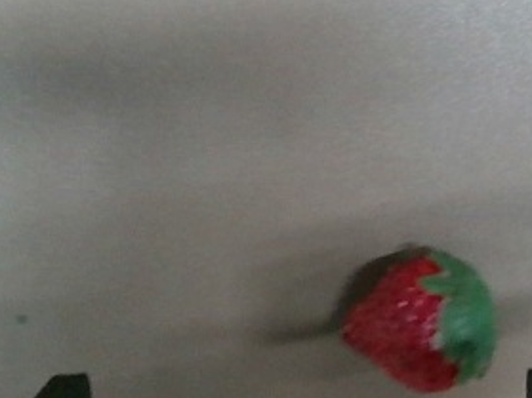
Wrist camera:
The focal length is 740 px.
Prompt: How wide do my fingers need to spread to hold the strawberry? Use cm.
Response: 3.3

Prompt: Depth estimate for the strawberry, please. Use cm.
Response: 17.4

